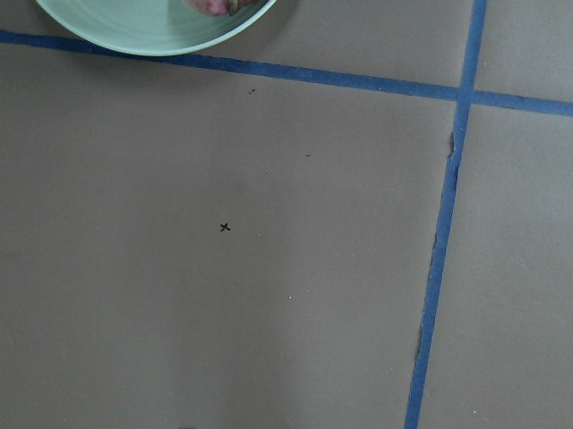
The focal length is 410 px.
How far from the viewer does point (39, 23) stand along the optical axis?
32.1 centimetres

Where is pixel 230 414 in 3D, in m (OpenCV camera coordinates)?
(-0.046, 0.162, 0.333)

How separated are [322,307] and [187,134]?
17.1 cm

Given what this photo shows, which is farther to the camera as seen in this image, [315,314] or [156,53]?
[315,314]

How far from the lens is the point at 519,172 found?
0.314 m

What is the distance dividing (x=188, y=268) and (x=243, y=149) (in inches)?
4.07

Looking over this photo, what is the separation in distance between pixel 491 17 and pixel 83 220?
0.350m

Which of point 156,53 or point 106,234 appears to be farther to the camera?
point 106,234

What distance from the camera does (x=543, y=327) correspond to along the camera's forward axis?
31.9 cm

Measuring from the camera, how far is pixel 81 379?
0.336 metres

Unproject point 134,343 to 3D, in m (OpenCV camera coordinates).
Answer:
(-0.123, 0.105, 0.333)

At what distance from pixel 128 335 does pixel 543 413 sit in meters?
0.334

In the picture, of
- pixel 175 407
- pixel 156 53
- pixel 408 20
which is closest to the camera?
pixel 156 53

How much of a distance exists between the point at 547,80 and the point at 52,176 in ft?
1.273

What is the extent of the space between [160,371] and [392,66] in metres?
0.301

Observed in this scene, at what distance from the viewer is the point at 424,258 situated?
32.0 cm

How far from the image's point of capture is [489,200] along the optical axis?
31.5cm

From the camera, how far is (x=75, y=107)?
324 millimetres

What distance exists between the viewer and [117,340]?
334 millimetres

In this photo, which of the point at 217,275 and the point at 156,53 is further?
the point at 217,275

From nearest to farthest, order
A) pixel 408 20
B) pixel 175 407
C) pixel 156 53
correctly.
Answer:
1. pixel 156 53
2. pixel 408 20
3. pixel 175 407

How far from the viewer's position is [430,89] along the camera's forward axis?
31.2cm

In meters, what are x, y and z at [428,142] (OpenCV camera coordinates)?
(0.107, -0.054, 0.315)
